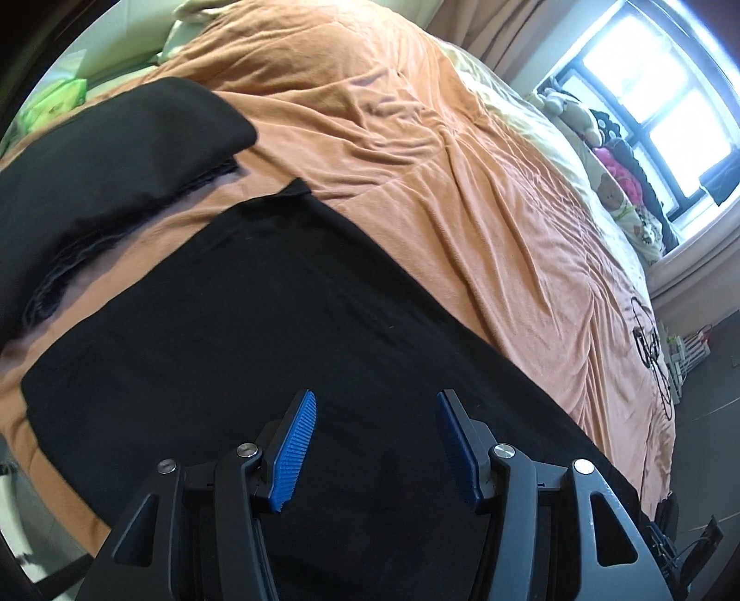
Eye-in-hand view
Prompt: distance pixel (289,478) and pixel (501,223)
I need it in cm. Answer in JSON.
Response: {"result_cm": 39.4}

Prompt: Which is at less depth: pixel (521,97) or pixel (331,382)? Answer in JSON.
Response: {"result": "pixel (331,382)"}

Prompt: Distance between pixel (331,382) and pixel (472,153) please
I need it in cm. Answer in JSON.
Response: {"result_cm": 44.4}

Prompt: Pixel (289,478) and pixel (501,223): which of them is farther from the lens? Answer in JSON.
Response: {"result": "pixel (501,223)"}

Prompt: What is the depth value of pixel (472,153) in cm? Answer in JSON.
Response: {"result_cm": 40.0}

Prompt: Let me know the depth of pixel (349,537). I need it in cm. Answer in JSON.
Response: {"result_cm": 11.7}

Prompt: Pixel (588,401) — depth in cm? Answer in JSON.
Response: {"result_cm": 29.1}

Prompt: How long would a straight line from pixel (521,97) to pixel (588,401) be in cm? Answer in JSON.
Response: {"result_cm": 144.2}

